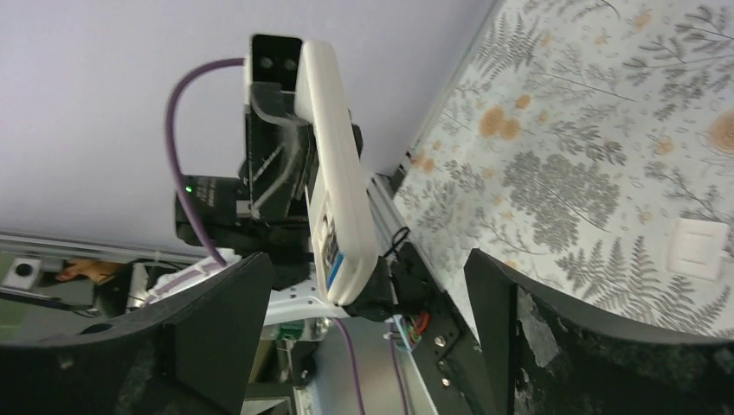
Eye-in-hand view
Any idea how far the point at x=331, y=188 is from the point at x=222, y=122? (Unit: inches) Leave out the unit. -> 22.6
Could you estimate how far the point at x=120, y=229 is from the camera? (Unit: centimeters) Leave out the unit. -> 71.8
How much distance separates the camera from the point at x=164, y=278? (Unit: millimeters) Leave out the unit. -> 492
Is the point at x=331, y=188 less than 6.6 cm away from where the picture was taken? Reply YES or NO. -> NO
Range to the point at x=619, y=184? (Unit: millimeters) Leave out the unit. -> 369
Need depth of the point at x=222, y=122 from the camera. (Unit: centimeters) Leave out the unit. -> 64.8
